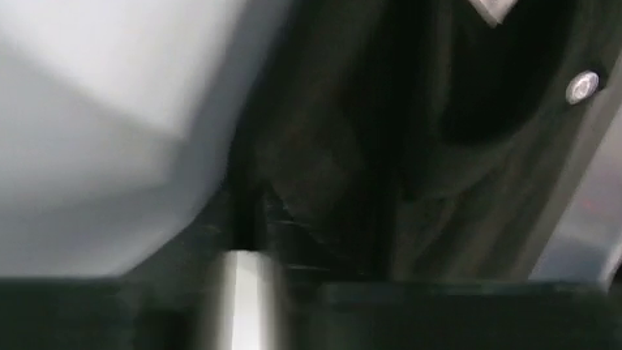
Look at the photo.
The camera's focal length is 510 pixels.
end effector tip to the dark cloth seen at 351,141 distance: 39 mm
